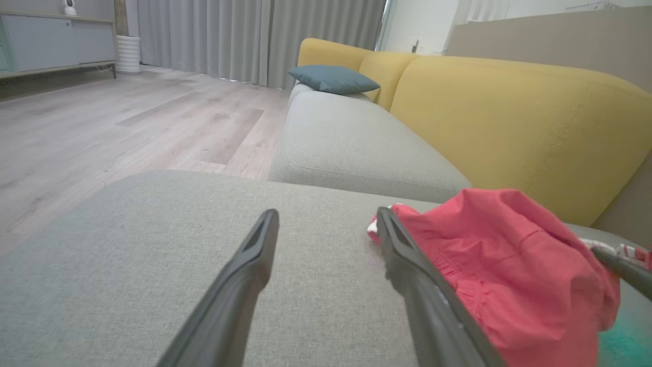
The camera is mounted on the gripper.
- From this vantage point, how far off is the surface at x=208, y=46? (in feet) Round it. Digits only.
= 10
- How far away does the surface at x=301, y=137 sit from the point where this was shot? (in feet) Round it. Digits only.
= 2
- distance camera the surface at x=191, y=142
(in feet) Round it. Digits only.
= 4
- Given 1 foot, is the surface at x=400, y=310 nearer the camera than that? Write 1 for yes and 0 for no.
= 1
- Give the depth of the surface at x=182, y=151 relative to the camera. (in feet) Round it. Digits only.
= 4
- Now determine: the surface at x=135, y=48 or the surface at x=487, y=180, which is farther from the camera?
= surface at x=135, y=48
- Taking depth into account, what's the distance between the surface at x=208, y=46 and the surface at x=182, y=151? (in feet) Round it. Digits only.
= 9
- What is the true 3D distance from the surface at x=191, y=142 to the surface at x=301, y=137? (in feet) Round it. Digits only.
= 3
